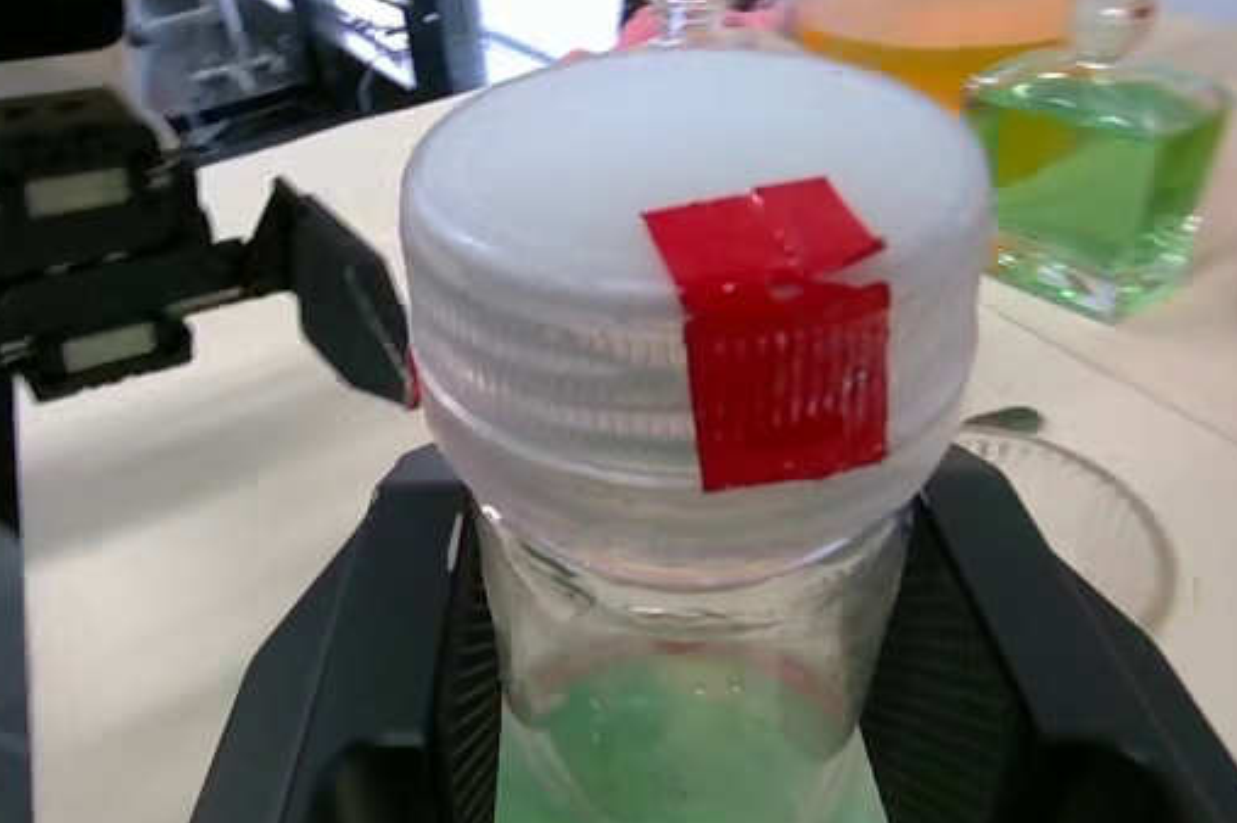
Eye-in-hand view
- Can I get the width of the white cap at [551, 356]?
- 3.6 centimeters
